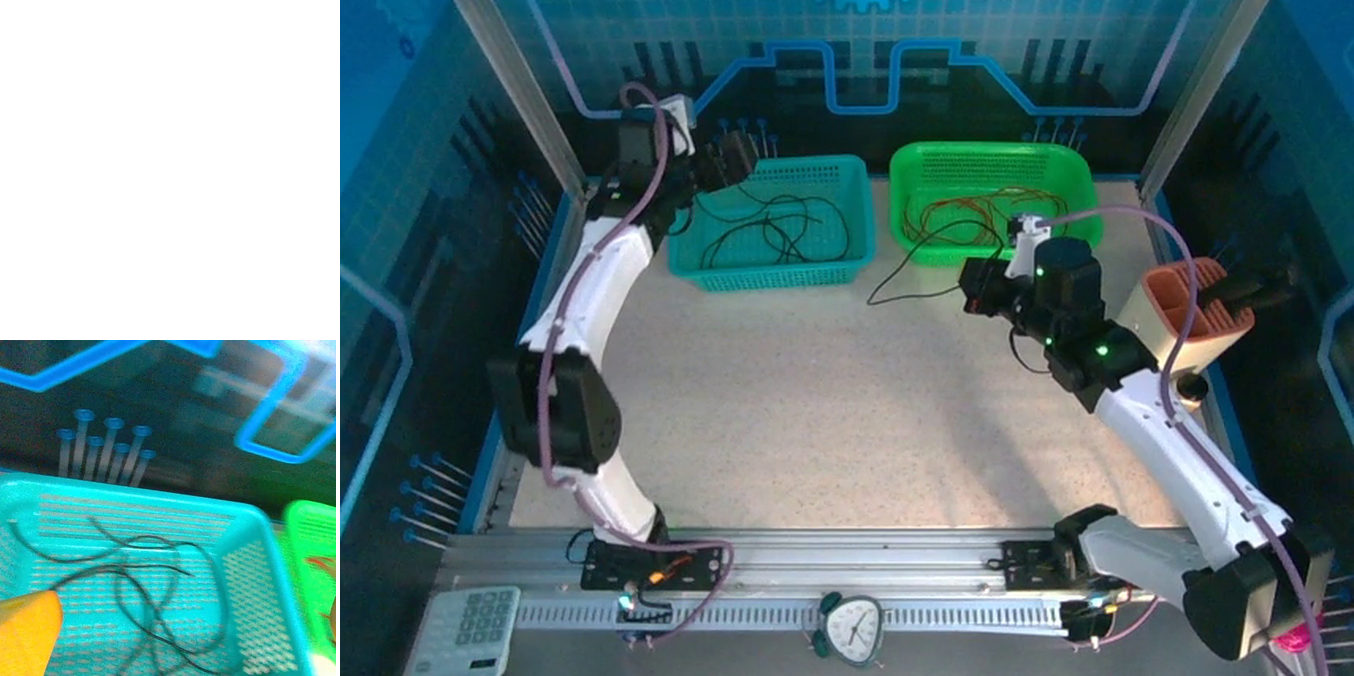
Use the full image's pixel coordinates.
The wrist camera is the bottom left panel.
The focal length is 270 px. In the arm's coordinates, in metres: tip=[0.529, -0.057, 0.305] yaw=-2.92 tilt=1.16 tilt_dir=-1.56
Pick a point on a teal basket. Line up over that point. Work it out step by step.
Teal basket: pixel (143, 505)
Going straight down, the gripper lands at: (83, 675)
Error right in the picture ≈ 0.018 m
Error up in the picture ≈ 0.178 m
Picture right, in the arm's axes = (cos(yaw), sin(yaw)) = (cos(-2.92), sin(-2.92)) = (-0.976, -0.220)
Picture up, in the arm's axes = (-sin(yaw), cos(yaw)) = (0.220, -0.976)
Move = error right × picture right + error up × picture up = 0.018 × (-0.976, -0.220) + 0.178 × (0.220, -0.976) = (0.022, -0.178) m
Target = tip + move = (0.529, -0.057) + (0.022, -0.178) = (0.551, -0.235) m
Length of the move = √(0.022² + (-0.178)²) = 0.179 m
Lined up already (within 0.02 m)? 0.179 ≥ 0.02, so no
